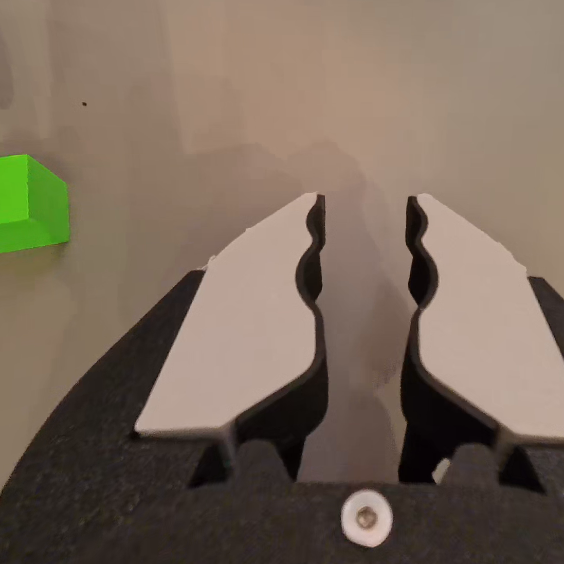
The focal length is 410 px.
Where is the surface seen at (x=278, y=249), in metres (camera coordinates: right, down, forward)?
(0.001, -0.009, 0.101)

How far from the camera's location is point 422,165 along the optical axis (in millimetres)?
176

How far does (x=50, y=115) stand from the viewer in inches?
7.75

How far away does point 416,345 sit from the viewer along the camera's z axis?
2.91 inches

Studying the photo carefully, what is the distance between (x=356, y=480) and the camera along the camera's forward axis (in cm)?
15.4

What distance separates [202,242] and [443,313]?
0.392ft

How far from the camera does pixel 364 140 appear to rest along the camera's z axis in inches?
7.13

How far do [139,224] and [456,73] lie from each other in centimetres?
16.4

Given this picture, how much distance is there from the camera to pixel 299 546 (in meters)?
0.051

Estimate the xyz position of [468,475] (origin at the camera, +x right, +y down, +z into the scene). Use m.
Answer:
(0.026, 0.026, 0.056)

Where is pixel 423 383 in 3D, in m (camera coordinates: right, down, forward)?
(0.025, 0.017, 0.069)

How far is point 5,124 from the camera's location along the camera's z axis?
0.198 meters

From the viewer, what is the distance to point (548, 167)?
16.9 centimetres

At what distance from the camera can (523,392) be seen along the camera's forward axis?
0.211 feet
